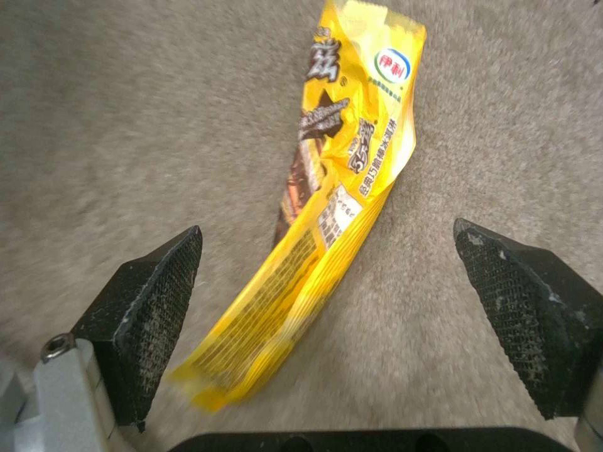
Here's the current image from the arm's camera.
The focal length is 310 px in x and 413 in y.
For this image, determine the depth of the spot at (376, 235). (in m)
about 0.207m

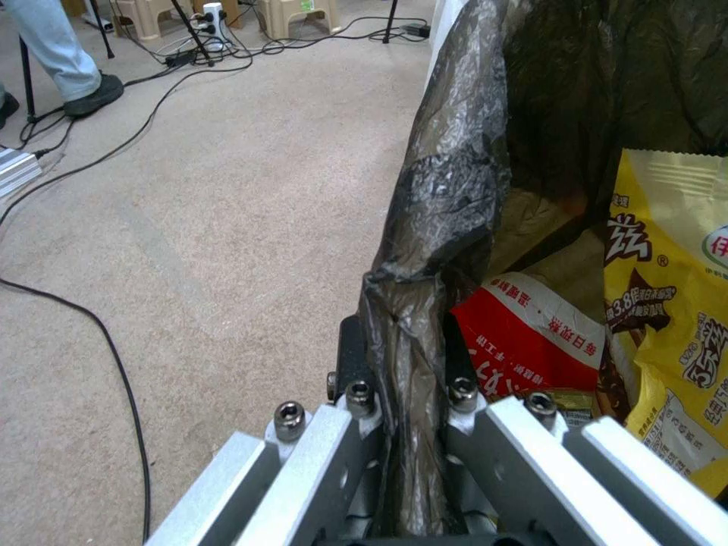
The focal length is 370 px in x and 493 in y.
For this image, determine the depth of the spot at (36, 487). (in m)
about 0.487m

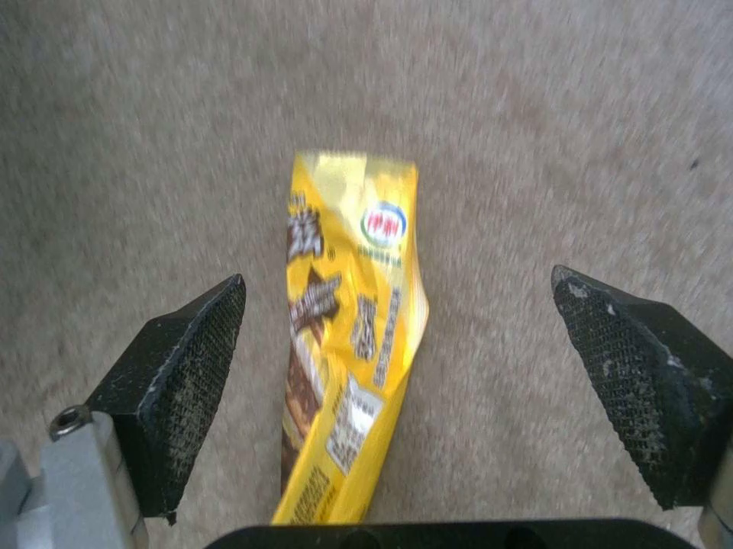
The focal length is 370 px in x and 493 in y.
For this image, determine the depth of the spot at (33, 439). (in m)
about 0.188m

